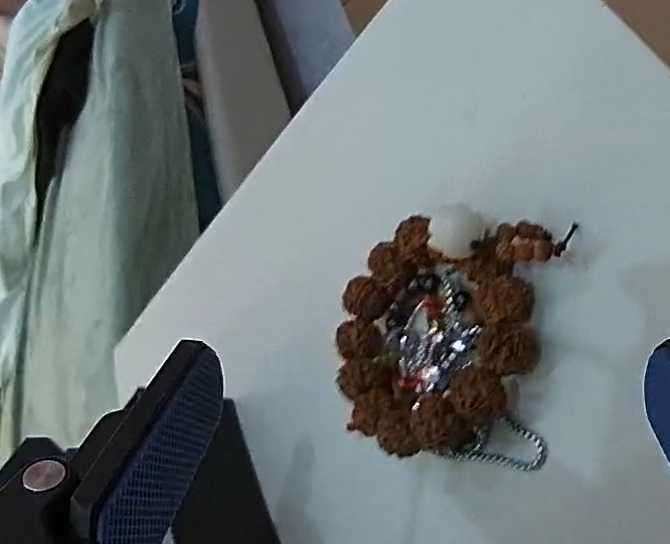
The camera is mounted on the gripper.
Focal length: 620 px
Q: Please identify which of the box at [210, 538] and the surface at [623, 59] is nearest the camera.
A: the surface at [623, 59]
Q: Please give distance of the surface at [321, 202] from the box at [210, 538].
A: Roughly 6.8 in in a straight line.
Q: The surface at [223, 445] — depth?
A: Around 12.4 in.
Q: distance from camera to the surface at [566, 94]?
A: That's 8.0 in.
Q: 7 in: is the surface at [321, 202] farther than that from the camera?
A: Yes
